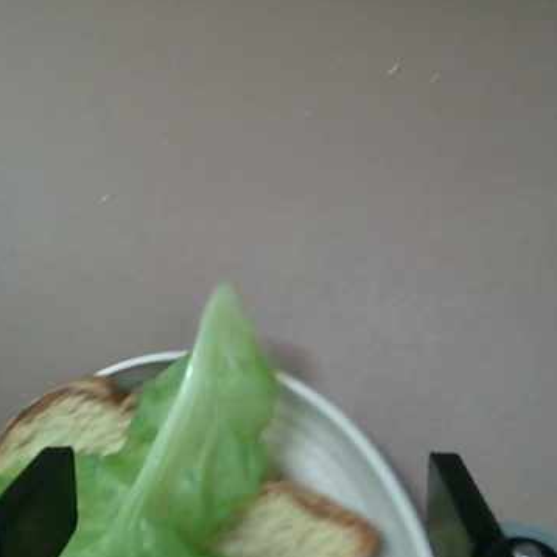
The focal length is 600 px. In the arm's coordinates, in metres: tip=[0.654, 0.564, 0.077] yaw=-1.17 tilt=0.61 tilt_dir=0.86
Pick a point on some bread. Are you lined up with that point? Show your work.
Bread: at (293, 548)
Going straight down, the gripper lands at: (318, 477)
Offset right in the image ≈ -0.008 m
Offset up in the image ≈ -0.023 m
Image right, in the arm's axes = (cos(yaw), sin(yaw)) = (cos(-1.17), sin(-1.17)) = (0.390, -0.921)
Image up, in the arm's axes = (-sin(yaw), cos(yaw)) = (0.921, 0.390)
Move = offset right × image right + offset up × image up = -0.008 × (0.390, -0.921) + (-0.023) × (0.921, 0.390) = (-0.024, -0.002) m
Goal = tip + move = (0.654, 0.564) + (-0.024, -0.002) = (0.630, 0.562) m
Distance to move = √((-0.024)² + (-0.002)²) = 0.024 m
Lined up (within 0.02 m)? 0.024 ≥ 0.02, so no
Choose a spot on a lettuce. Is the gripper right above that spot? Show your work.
Lettuce: at (176, 478)
Going straight down, the gripper lands at: (318, 477)
Offset right in the image ≈ -0.036 m
Offset up in the image ≈ -0.001 m
Image right, in the arm's axes = (cos(yaw), sin(yaw)) = (cos(-1.17), sin(-1.17)) = (0.390, -0.921)
Image up, in the arm's axes = (-sin(yaw), cos(yaw)) = (0.921, 0.390)
Move = offset right × image right + offset up × image up = -0.036 × (0.390, -0.921) + (-0.001) × (0.921, 0.390) = (-0.015, 0.033) m
Goal = tip + move = (0.654, 0.564) + (-0.015, 0.033) = (0.639, 0.597) m
Distance to move = √((-0.015)² + 0.033²) = 0.036 m
Lined up (within 0.02 m)? 0.036 ≥ 0.02, so no
